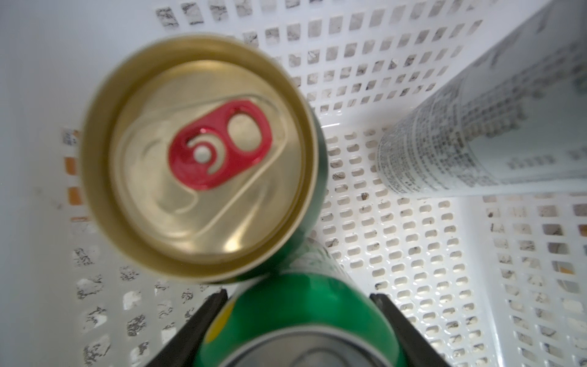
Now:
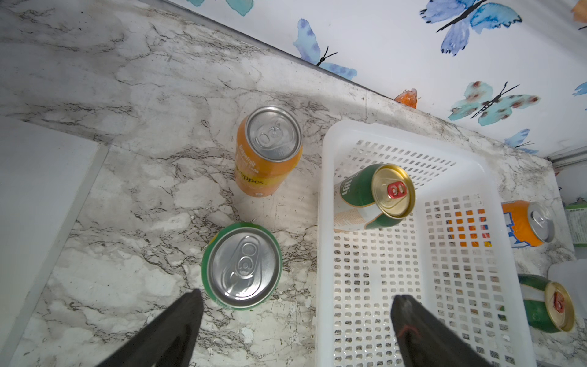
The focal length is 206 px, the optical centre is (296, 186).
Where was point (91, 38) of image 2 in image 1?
out of view
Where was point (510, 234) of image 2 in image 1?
out of view
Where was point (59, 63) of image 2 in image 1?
out of view
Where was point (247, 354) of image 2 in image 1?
out of view
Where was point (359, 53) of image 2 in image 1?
out of view
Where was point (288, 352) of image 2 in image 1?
out of view
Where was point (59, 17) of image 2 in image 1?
out of view
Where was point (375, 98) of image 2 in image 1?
out of view
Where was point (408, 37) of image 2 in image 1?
out of view
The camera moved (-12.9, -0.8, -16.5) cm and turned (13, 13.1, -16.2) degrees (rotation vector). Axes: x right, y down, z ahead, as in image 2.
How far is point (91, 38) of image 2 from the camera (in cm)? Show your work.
Match in image 1: out of view, so can't triangulate
Depth ≈ 26.9 cm
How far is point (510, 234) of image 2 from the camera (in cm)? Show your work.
Match in image 1: out of view, so can't triangulate
Depth ≈ 29.0 cm
